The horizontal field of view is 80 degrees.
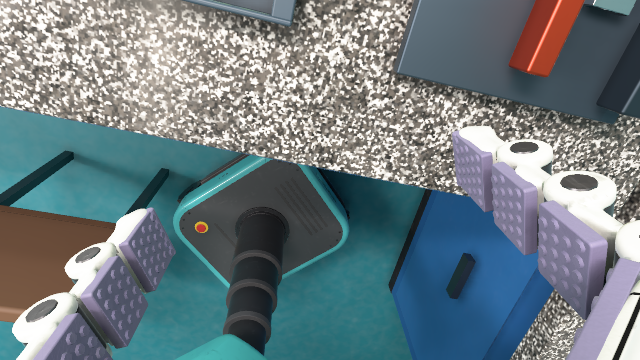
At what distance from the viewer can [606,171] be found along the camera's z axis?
1.939ft

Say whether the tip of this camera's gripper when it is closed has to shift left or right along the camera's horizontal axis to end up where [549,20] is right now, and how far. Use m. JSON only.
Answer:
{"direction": "right", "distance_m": 0.258}

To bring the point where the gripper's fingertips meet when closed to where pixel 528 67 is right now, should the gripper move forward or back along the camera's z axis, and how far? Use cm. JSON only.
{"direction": "forward", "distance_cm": 29.3}

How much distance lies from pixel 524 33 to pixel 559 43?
0.045m

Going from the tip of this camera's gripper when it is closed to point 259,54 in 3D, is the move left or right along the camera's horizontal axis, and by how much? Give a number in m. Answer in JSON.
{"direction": "left", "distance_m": 0.072}

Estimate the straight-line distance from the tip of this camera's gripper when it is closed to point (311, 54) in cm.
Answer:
38.3

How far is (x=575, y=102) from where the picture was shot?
51.2 centimetres

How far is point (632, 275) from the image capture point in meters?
0.068

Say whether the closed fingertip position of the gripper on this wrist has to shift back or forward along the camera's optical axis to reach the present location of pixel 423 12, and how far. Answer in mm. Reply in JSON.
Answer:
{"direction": "forward", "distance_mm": 305}

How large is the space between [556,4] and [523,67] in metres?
0.070

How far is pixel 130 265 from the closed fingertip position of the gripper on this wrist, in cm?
6.7

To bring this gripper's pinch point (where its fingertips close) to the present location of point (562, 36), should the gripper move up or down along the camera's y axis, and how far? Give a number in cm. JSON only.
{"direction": "up", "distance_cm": 16.6}

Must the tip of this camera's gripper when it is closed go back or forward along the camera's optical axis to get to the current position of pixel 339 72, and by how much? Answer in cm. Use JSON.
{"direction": "forward", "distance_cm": 35.6}

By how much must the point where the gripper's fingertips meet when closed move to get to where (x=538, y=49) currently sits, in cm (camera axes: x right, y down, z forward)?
(25.3, -15.3, 28.3)

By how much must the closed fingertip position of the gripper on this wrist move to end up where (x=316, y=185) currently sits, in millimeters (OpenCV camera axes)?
(-7, 13, 1180)

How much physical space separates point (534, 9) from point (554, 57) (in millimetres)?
64

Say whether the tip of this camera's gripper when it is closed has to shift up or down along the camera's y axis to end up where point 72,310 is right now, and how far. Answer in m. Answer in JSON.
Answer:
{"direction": "down", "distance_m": 0.029}

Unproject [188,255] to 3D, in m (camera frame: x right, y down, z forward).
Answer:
(-0.591, 0.339, 1.718)

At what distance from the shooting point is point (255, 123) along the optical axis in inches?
20.86

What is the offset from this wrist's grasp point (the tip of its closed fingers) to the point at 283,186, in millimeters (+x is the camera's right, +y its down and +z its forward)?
(-121, 17, 1173)
